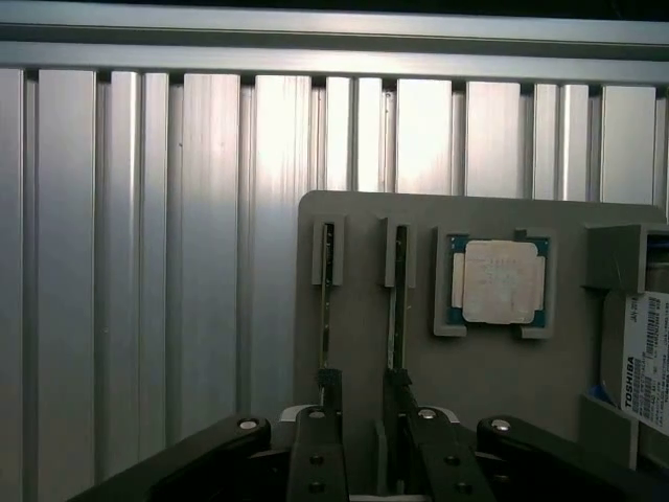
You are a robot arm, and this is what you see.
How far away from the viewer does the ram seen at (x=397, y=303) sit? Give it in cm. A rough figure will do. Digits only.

20

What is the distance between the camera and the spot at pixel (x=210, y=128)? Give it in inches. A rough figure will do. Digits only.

9

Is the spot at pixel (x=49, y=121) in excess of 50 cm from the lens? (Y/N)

N

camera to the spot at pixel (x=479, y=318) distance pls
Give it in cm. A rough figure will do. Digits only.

21

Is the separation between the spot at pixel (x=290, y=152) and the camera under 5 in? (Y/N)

N

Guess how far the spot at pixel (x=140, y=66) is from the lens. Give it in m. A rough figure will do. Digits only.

0.23

